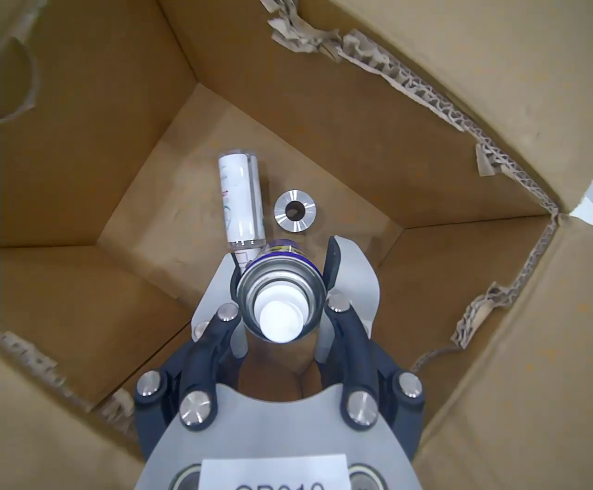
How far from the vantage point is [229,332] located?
0.265 ft

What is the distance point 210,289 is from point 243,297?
0.019 m

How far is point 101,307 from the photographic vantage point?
0.575ft

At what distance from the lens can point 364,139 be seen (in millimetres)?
163

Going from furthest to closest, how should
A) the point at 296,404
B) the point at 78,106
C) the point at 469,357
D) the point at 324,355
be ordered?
1. the point at 78,106
2. the point at 469,357
3. the point at 324,355
4. the point at 296,404

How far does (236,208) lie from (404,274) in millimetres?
169

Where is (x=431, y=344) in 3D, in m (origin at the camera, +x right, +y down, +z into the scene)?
(0.087, 0.066, 0.139)

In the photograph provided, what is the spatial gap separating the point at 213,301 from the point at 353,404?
65mm

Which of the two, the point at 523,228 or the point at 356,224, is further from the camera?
the point at 356,224

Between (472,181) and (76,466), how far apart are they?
0.881ft

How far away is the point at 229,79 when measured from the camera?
20.0 centimetres

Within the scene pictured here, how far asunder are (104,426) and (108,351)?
2.02 inches

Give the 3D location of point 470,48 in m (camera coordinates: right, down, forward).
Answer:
(0.088, -0.095, 0.101)

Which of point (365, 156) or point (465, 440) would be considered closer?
point (465, 440)

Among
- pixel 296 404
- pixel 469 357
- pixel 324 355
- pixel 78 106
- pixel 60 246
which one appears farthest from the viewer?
pixel 60 246

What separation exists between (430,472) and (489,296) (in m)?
0.097

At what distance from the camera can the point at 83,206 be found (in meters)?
0.200

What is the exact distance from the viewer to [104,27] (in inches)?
5.08

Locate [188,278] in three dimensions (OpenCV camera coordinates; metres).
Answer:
(-0.118, 0.043, 0.250)

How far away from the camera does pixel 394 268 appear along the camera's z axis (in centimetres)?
22.9

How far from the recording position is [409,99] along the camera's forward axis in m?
0.109

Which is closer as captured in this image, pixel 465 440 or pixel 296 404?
pixel 296 404

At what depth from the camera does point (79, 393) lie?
0.113 metres
